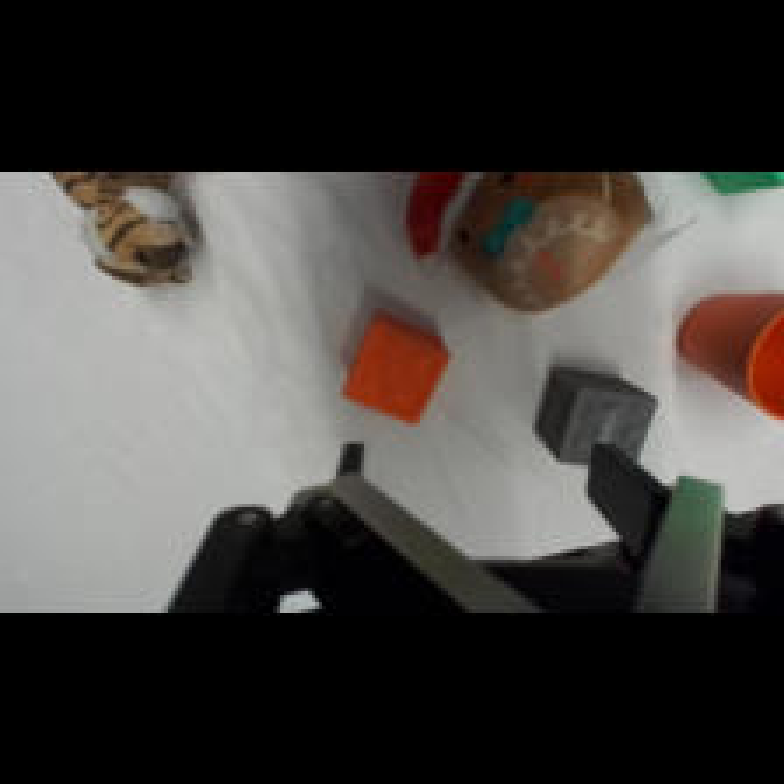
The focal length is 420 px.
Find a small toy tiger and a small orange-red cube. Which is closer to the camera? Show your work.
Small toy tiger: at (138, 236), depth ≈ 24.8 cm
Small orange-red cube: at (397, 365), depth ≈ 28.0 cm
Comparison: 24.8 < 28.0
Answer: small toy tiger
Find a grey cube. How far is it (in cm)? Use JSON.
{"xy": [582, 411], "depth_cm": 29.1}
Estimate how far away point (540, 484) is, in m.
0.364
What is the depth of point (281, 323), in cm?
32.0
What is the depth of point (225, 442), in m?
0.350
